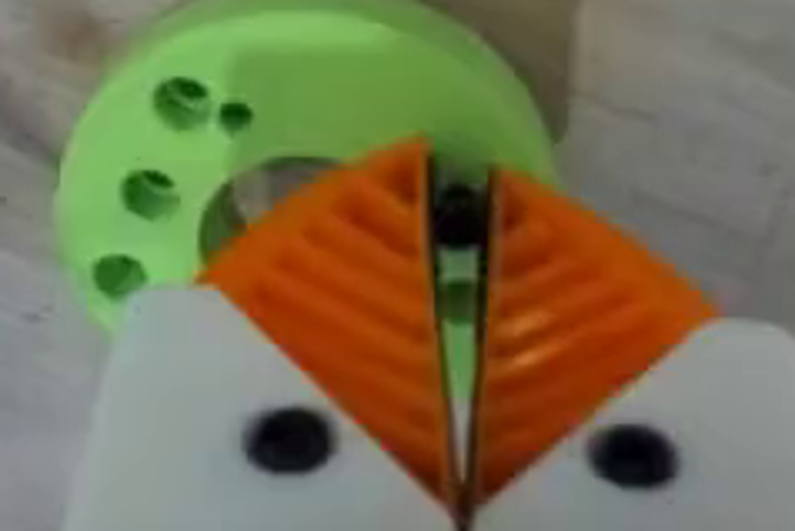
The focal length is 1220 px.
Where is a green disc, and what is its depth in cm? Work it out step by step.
Location: (298, 65)
Opposite edges: (59, 190), (491, 50)
Apparent size = sqrt((491 - 59)^2 + (190 - 50)^2) = 454 px
True size ≈ 7.7 cm
Distance = focal length * true size / apparent size = 1220 * 7.7 / 454 = 20.7 cm
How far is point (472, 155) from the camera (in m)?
0.206
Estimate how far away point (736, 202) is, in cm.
23.0
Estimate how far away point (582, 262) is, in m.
0.173
